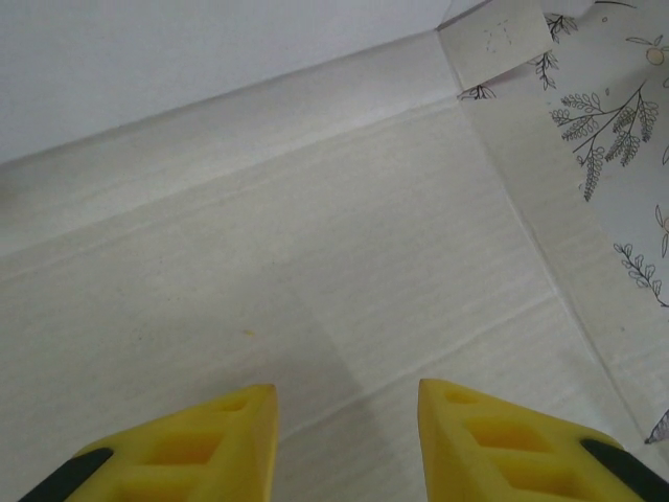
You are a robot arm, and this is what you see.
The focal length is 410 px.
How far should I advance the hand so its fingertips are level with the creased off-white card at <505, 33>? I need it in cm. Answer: The creased off-white card at <505, 33>: 10.5 cm.
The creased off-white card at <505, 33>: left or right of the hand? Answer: Confirmed: right.
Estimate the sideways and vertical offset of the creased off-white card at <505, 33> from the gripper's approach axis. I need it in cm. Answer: Move the gripper 6.1 cm right and 7.9 cm up.
